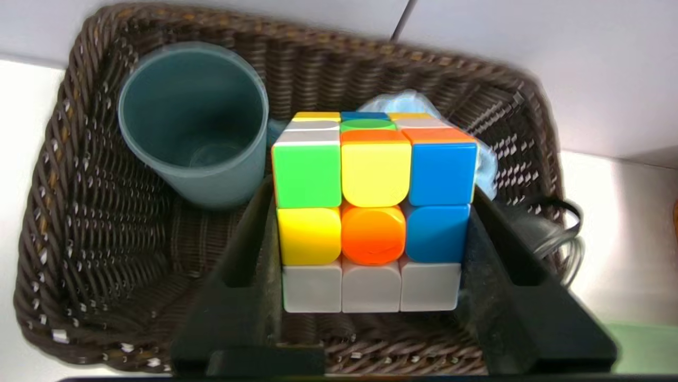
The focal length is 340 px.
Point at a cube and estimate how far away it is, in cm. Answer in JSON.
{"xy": [371, 211], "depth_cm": 9.3}
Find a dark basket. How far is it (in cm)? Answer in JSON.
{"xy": [80, 211], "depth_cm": 18.6}
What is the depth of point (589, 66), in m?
0.234
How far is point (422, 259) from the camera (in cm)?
9.8
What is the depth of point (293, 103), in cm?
27.3
